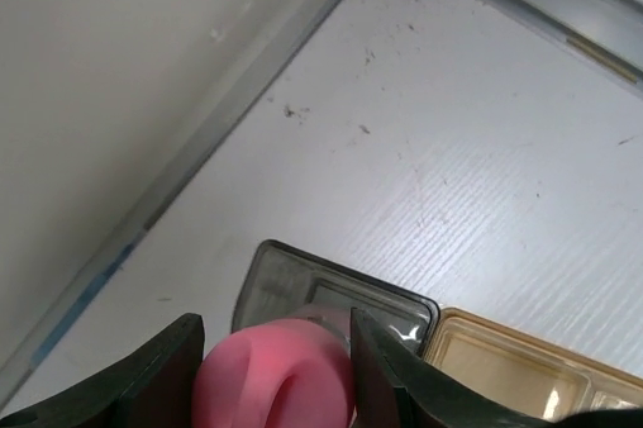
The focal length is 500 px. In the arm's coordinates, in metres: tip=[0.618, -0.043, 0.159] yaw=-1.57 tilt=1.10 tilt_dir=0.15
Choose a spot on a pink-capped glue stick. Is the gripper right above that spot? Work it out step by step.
Pink-capped glue stick: at (274, 388)
Spot straight below the gripper: (277, 322)
Offset right in the image ≈ 0.008 m
Offset up in the image ≈ -0.018 m
Image right, in the arm's axes = (cos(yaw), sin(yaw)) = (cos(-1.57), sin(-1.57)) = (0.001, -1.000)
Image up, in the arm's axes = (-sin(yaw), cos(yaw)) = (1.000, 0.001)
Move = offset right × image right + offset up × image up = 0.008 × (0.001, -1.000) + (-0.018) × (1.000, 0.001) = (-0.018, -0.008) m
Target = tip + move = (0.618, -0.043) + (-0.018, -0.008) = (0.600, -0.051) m
Distance to move = √((-0.018)² + (-0.008)²) = 0.01970 m
Lined up (within 0.02 m)? 0.01970 < 0.02, so yes
